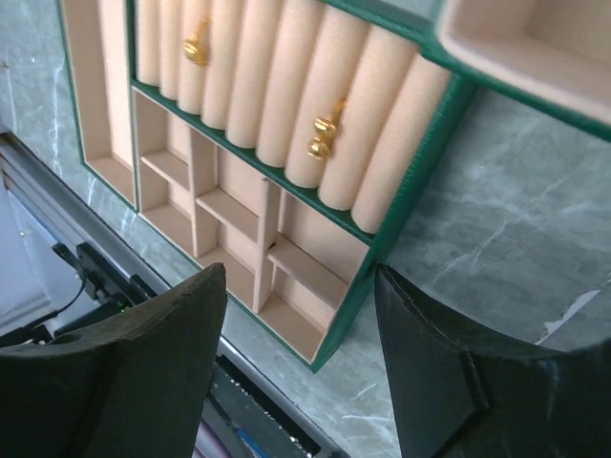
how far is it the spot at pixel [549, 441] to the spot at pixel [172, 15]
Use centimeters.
17.7cm
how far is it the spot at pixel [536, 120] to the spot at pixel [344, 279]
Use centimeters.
10.0cm
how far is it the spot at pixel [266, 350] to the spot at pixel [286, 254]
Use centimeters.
10.0cm
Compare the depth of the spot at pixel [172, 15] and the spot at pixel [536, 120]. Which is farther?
the spot at pixel [172, 15]
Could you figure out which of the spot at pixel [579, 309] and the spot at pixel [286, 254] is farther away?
the spot at pixel [286, 254]
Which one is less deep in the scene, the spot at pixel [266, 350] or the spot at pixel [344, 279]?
the spot at pixel [344, 279]
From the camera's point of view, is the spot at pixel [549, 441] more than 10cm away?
no
